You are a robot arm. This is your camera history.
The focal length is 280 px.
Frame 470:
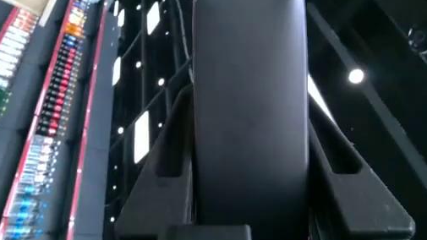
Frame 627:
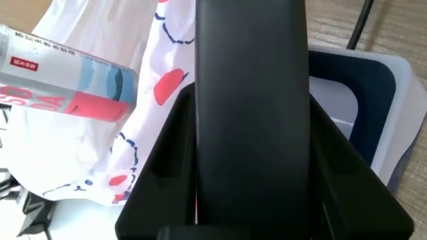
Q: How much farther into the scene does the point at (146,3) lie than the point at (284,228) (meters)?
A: Close to 0.234 meters.
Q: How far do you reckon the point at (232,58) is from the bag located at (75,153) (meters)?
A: That's roughly 0.276 meters.
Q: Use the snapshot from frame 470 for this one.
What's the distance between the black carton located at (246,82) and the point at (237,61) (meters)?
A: 0.007 meters
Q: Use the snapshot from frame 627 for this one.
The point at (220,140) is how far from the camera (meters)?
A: About 0.085 meters.
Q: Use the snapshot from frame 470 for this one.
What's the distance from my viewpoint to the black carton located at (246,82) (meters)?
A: About 0.080 meters from the camera.
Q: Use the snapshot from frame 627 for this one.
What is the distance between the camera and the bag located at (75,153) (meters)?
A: Depth: 0.305 meters.
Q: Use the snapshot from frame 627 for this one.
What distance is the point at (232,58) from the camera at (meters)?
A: Approximately 0.085 meters.
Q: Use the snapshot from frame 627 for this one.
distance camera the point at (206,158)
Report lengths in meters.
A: That's 0.086 meters.
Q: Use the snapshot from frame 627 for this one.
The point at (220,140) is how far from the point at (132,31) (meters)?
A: 0.282 meters
